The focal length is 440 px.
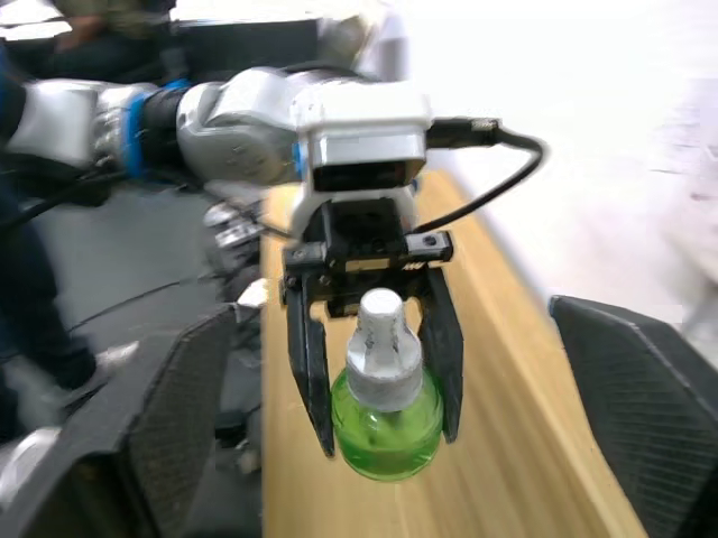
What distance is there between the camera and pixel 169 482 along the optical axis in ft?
0.22

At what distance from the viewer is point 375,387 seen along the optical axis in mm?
139

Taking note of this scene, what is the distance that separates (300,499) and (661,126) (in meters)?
0.37

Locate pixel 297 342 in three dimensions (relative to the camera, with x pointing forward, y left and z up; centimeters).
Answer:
(17.2, 2.4, -2.8)

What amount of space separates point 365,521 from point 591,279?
0.29 metres

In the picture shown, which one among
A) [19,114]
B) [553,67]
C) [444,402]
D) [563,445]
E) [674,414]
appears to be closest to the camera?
[674,414]

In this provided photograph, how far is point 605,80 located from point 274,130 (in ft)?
0.93

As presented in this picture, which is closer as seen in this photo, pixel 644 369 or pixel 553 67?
pixel 644 369

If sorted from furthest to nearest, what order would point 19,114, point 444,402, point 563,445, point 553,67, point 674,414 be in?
point 553,67 → point 563,445 → point 19,114 → point 444,402 → point 674,414

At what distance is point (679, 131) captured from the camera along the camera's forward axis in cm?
28.8

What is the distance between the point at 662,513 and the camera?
66 mm

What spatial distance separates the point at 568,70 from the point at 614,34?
0.202 ft

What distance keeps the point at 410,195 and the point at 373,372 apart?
9.7 centimetres

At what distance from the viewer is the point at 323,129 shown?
0.489 feet

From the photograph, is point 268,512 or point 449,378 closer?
point 449,378

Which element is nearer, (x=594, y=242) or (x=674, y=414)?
(x=674, y=414)

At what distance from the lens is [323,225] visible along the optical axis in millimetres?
190

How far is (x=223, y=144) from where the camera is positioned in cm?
24.6

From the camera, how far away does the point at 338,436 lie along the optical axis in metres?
0.15

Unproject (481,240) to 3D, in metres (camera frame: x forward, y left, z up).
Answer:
(0.554, -0.156, 0.038)

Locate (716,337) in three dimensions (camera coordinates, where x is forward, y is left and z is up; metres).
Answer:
(0.279, -0.231, -0.043)

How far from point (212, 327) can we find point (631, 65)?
0.37 m

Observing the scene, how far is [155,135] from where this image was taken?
0.26 m
